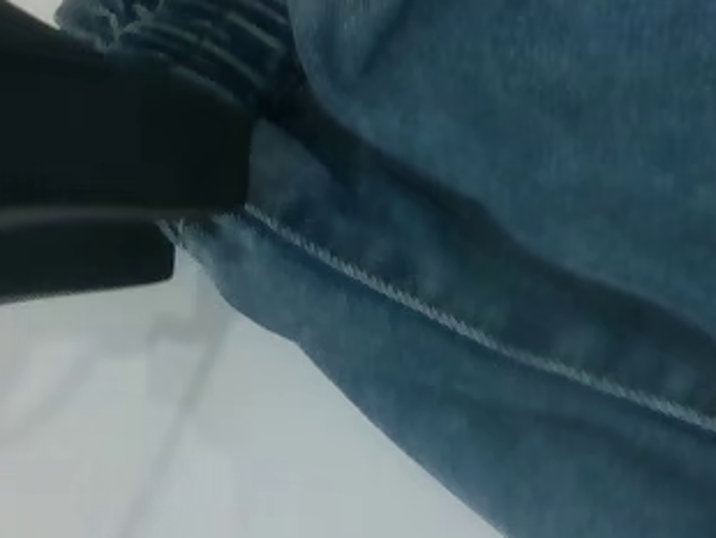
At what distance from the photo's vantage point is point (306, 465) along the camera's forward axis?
342 mm

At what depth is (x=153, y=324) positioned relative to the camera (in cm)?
38.9

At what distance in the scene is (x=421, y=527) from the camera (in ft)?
1.032

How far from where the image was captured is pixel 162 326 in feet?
1.267

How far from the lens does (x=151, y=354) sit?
15.26 inches

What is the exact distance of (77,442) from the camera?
1.319 ft

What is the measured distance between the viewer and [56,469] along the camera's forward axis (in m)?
0.406

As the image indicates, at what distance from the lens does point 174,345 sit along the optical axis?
1.251 ft
